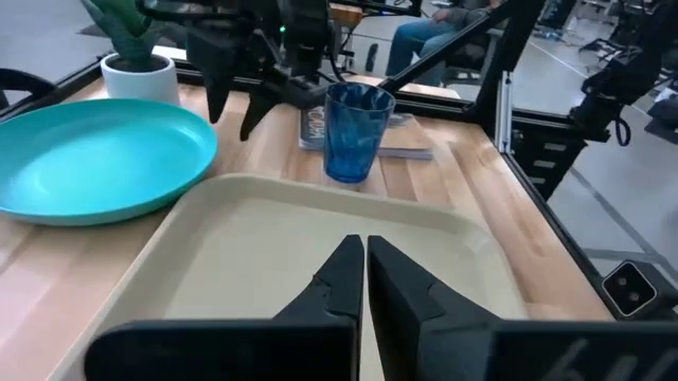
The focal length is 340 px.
[request] Quick sanity check: point column 421, row 152 more than 9 in out from the camera? True or false?
[reply] True
[request] Distance from camera to point column 632, row 64 minus distance to point column 279, row 153: what is it? A rough figure will do.
[reply] 4 in
[request] What is the direct line distance between point column 632, row 64 and point column 421, row 152? A rough figure will do.
[reply] 17 in
[request] Could you check which is nearer to the camera, point column 344, row 194 or point column 47, row 21?
[reply] Point column 344, row 194
